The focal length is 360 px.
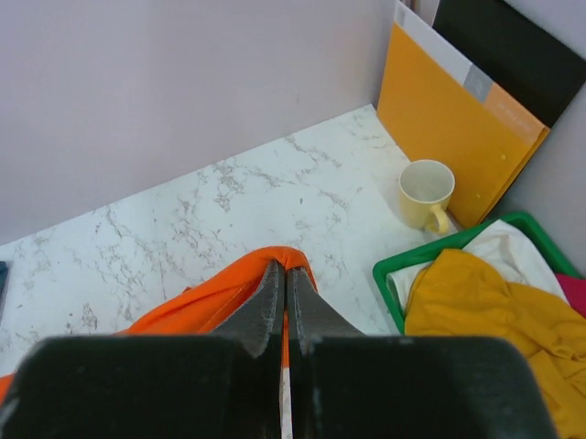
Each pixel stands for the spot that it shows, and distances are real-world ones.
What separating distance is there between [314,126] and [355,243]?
0.297 metres

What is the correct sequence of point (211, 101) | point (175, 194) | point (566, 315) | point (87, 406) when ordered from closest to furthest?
point (87, 406)
point (566, 315)
point (211, 101)
point (175, 194)

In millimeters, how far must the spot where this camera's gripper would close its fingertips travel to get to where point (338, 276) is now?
458

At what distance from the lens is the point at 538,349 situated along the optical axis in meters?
0.424

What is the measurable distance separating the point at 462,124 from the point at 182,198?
0.537 metres

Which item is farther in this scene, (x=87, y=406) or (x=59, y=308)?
(x=59, y=308)

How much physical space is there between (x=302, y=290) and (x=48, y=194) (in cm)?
77.8

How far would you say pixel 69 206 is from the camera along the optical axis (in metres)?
0.750

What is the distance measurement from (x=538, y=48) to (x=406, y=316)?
1.173 feet

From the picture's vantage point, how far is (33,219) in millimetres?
748

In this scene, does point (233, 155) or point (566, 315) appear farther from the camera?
point (233, 155)

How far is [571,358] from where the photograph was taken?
16.38 inches

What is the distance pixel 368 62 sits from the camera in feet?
2.269

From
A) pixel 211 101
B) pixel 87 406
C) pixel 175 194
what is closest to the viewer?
pixel 87 406

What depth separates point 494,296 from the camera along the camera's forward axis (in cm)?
48.0

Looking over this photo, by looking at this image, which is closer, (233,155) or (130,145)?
(130,145)

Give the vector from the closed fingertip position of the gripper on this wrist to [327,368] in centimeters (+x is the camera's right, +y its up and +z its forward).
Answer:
(0.5, 0.7, -11.6)

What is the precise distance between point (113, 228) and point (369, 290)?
535 mm

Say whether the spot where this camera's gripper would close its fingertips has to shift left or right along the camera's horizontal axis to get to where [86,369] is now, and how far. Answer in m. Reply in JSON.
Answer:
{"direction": "left", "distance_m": 0.017}

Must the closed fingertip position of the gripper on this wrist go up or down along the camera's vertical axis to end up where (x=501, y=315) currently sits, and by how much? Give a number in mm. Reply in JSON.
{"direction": "down", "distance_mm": 102}

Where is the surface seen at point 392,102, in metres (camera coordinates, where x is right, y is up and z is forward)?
(0.191, 0.223, 0.675)

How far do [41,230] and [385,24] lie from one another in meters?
0.824

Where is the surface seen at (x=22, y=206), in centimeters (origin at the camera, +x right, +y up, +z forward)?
(-54.2, 2.8, 71.3)

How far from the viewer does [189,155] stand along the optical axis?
0.740 metres

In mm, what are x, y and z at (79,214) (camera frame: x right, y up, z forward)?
(-464, 13, 777)

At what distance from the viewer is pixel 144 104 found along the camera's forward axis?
0.619 meters

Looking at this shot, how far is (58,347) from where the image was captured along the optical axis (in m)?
0.033
